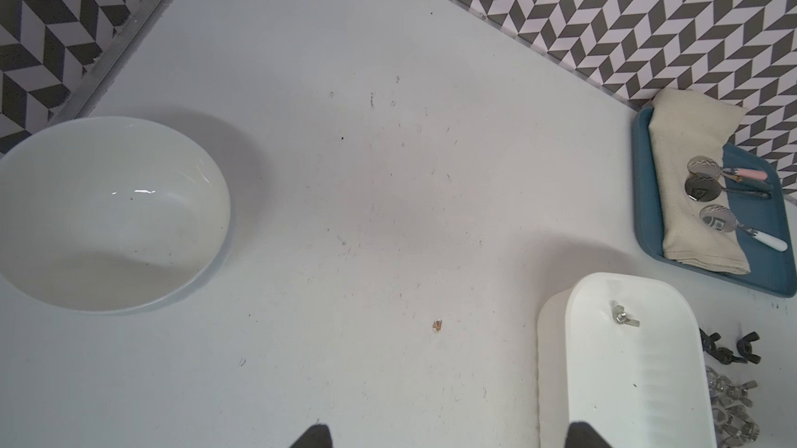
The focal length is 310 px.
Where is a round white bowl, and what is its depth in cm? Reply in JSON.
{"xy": [101, 216], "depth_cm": 24.5}
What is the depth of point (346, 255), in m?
0.30
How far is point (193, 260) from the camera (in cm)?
25.4
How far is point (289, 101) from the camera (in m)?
0.32
